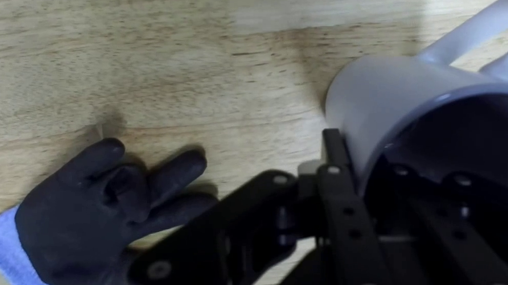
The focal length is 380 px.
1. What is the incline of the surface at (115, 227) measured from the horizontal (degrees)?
9
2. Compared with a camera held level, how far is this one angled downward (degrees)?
65
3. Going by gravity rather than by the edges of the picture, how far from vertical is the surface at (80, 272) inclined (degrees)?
73
